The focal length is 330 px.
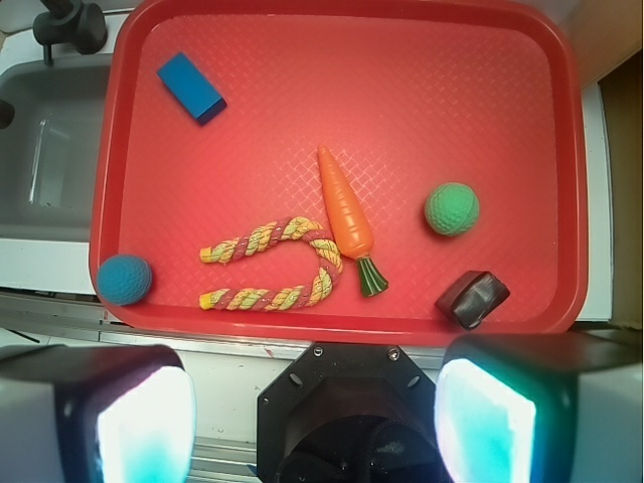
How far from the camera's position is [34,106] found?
0.300 m

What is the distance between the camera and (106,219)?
26.6cm

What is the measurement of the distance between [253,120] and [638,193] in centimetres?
32.4

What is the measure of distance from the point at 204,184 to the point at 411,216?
17.2cm

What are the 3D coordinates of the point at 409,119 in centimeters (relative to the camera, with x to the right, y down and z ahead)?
(8.7, -10.7, 27.5)

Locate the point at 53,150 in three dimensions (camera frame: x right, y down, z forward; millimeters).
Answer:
(-240, -91, 298)

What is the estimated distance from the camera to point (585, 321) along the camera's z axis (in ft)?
0.850

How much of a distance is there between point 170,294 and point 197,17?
0.808 feet

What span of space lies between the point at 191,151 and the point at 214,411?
21.6cm

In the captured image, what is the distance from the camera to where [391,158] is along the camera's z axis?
273 millimetres

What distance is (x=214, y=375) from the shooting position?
267 millimetres

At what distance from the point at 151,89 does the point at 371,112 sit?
192 mm

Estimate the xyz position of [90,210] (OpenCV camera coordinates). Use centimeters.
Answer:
(-19.6, -3.2, 29.2)

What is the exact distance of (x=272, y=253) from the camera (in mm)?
268

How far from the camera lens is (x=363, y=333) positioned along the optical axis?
24.9cm

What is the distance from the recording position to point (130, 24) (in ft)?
0.895

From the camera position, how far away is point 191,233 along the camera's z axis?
272 mm

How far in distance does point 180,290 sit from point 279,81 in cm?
19.4
